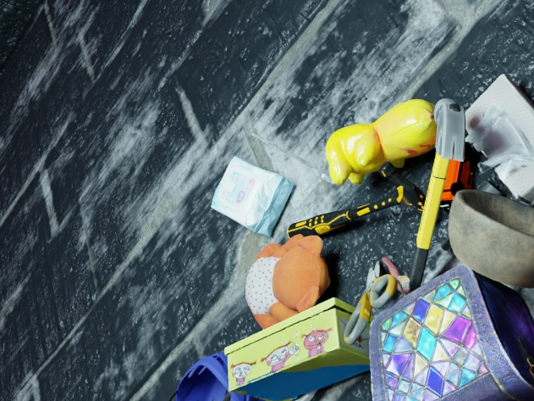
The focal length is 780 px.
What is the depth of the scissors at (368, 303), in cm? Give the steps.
Edge pixels: (389, 259), (349, 344)
True size across the line of sight ≈ 13.3 cm
Size in pixels = sqrt((389 - 349)^2 + (344 - 259)^2) = 94 px
Depth = focal length * true size / size in pixels = 780 * 13.3 / 94 = 110.4 cm
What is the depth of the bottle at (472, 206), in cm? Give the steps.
Edge pixels: (441, 246), (507, 192)
True size across the line of sight ≈ 11.9 cm
Size in pixels = sqrt((507 - 441)^2 + (246 - 192)^2) = 85 px
Depth = focal length * true size / size in pixels = 780 * 11.9 / 85 = 109.2 cm
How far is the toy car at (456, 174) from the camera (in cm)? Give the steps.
Edge pixels: (465, 143), (450, 203)
True size across the line of sight ≈ 8.9 cm
Size in pixels = sqrt((465 - 450)^2 + (203 - 143)^2) = 62 px
Depth = focal length * true size / size in pixels = 780 * 8.9 / 62 = 112.0 cm
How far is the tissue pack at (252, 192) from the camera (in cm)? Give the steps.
Edge pixels: (219, 181), (283, 211)
True size across the line of sight ≈ 12.9 cm
Size in pixels = sqrt((283 - 219)^2 + (211 - 181)^2) = 71 px
Depth = focal length * true size / size in pixels = 780 * 12.9 / 71 = 141.7 cm
